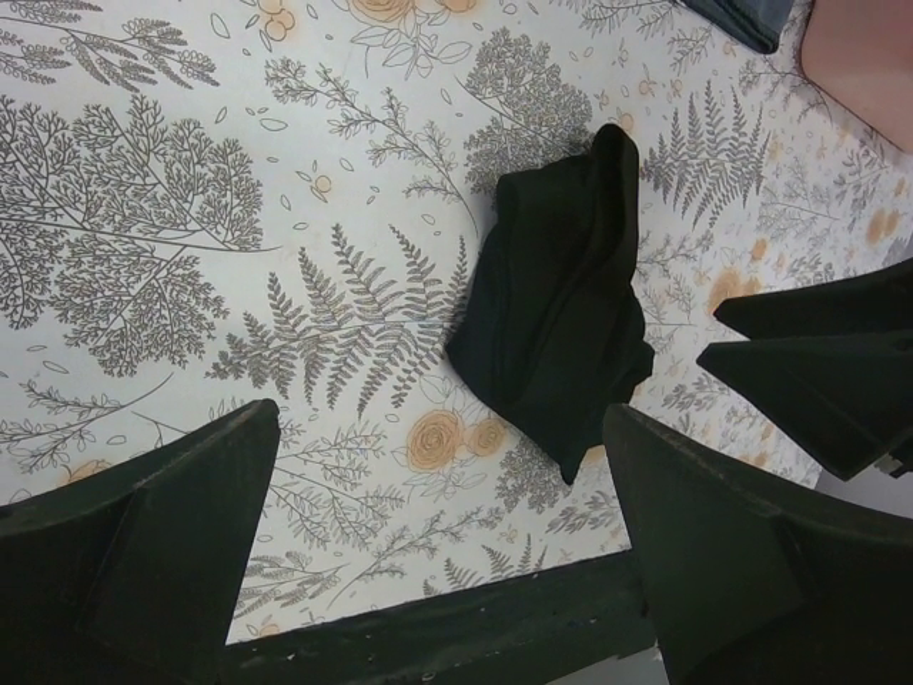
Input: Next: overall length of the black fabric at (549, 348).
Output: About 18.3 centimetres.
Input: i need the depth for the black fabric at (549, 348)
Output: Approximately 32.4 centimetres.
